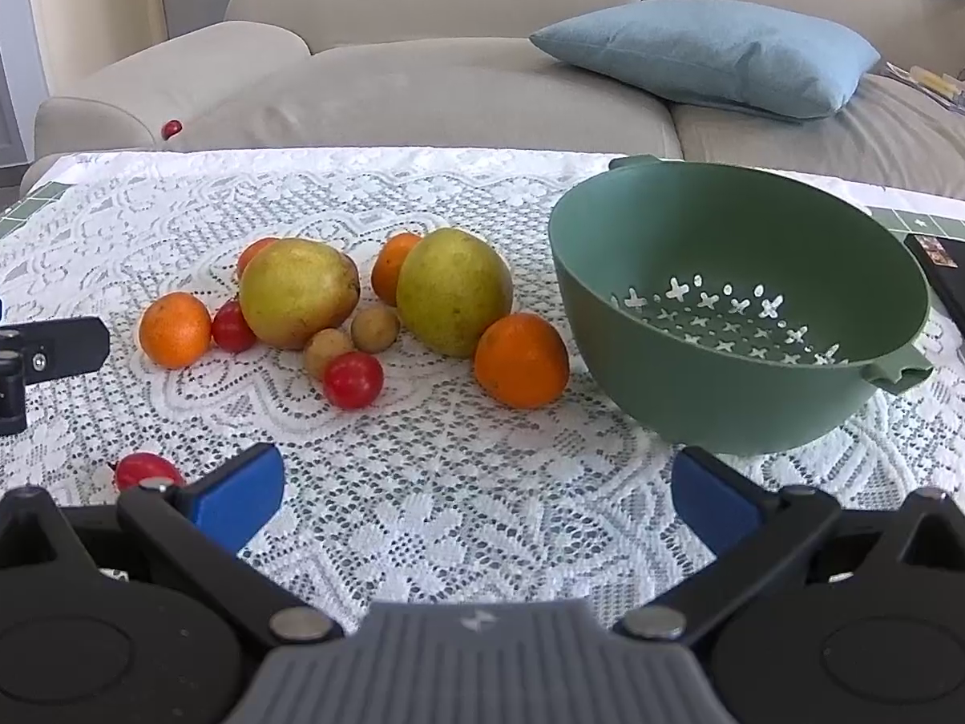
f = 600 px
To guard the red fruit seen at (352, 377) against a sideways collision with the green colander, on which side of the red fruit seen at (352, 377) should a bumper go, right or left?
Right
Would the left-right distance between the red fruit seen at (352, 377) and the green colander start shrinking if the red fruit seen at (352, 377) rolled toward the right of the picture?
Yes
